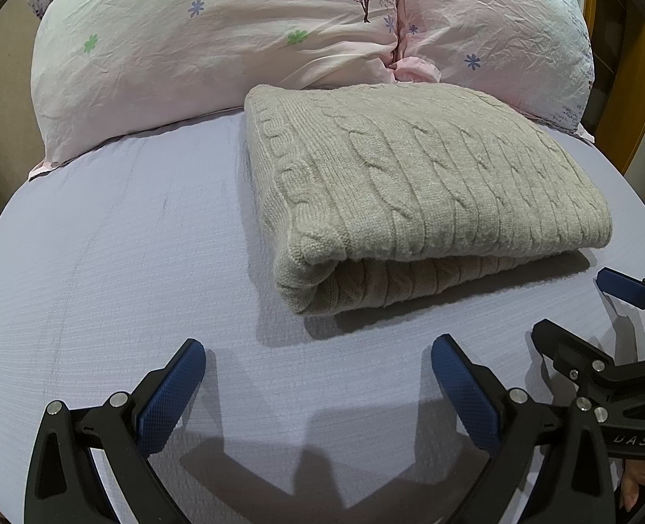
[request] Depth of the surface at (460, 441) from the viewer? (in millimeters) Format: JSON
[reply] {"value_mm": 88}
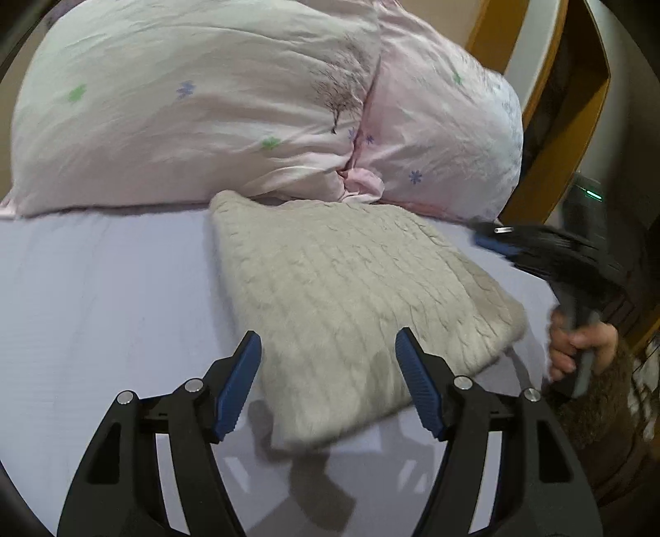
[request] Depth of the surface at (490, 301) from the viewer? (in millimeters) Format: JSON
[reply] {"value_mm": 208}
